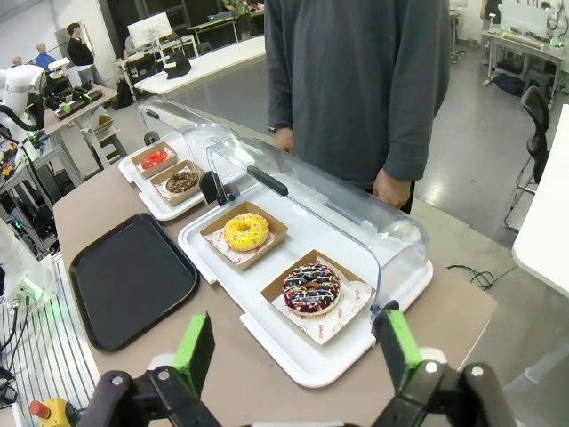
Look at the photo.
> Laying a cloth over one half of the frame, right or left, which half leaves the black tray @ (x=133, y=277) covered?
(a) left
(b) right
(a) left
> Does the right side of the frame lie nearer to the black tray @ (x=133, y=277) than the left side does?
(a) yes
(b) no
(b) no
